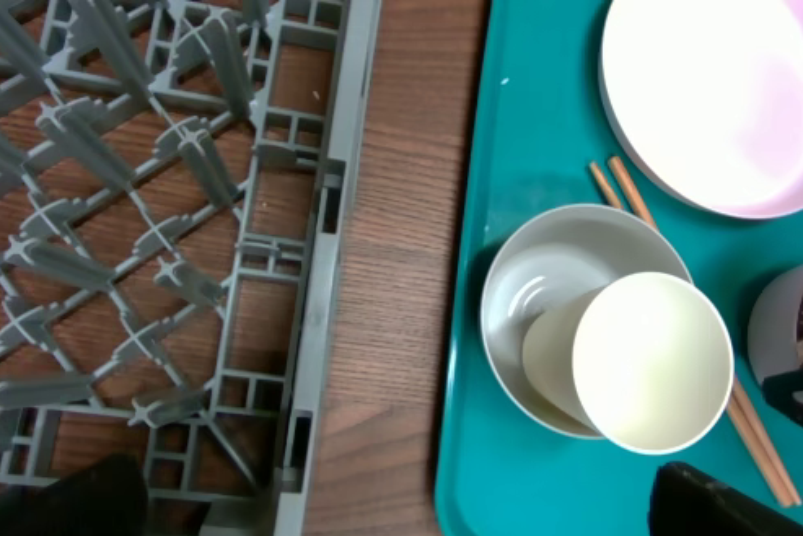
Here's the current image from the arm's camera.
| the white cup_width (cm) | 8.0 |
| closer to camera (the white cup vs the steel bowl) | white cup |
